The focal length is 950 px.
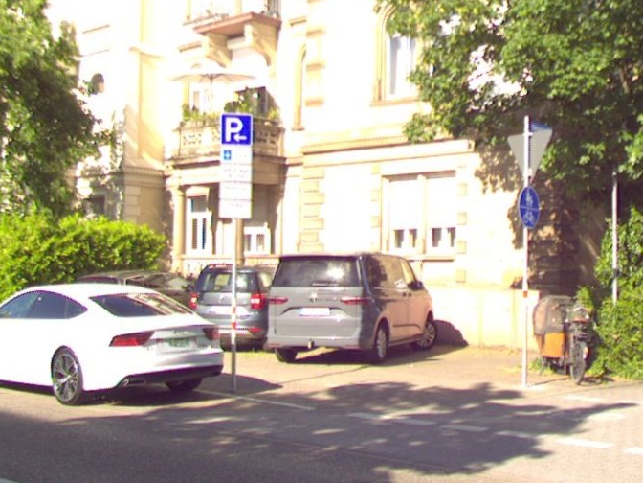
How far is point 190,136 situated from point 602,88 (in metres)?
15.5

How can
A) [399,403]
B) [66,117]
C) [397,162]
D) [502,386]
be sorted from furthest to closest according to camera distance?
1. [397,162]
2. [66,117]
3. [502,386]
4. [399,403]

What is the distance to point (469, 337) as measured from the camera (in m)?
19.8

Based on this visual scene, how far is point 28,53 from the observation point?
47.2 feet

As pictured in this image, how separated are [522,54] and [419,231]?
875cm

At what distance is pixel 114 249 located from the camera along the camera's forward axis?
24.6 metres

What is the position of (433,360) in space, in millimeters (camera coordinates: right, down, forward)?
(2193, 2245, 18372)

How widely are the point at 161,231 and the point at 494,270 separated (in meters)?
14.1

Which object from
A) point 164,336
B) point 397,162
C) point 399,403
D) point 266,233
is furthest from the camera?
point 266,233

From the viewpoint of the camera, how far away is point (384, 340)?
16.2m

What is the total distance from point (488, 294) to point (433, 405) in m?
8.72

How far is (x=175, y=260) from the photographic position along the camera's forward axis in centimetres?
2811

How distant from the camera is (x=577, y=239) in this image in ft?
65.6

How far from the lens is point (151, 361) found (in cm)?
1126

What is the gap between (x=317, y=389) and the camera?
45.2 feet

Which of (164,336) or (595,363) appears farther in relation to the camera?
(595,363)

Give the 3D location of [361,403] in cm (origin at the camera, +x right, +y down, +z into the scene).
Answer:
(52, 202, 1227)

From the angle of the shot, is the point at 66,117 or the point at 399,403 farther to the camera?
the point at 66,117

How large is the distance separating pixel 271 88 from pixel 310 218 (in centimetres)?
523

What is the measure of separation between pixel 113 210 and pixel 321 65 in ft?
32.0

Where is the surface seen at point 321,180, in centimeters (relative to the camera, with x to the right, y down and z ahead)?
(2, -150, 2424)

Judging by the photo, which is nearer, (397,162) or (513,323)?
(513,323)

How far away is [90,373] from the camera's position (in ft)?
36.7
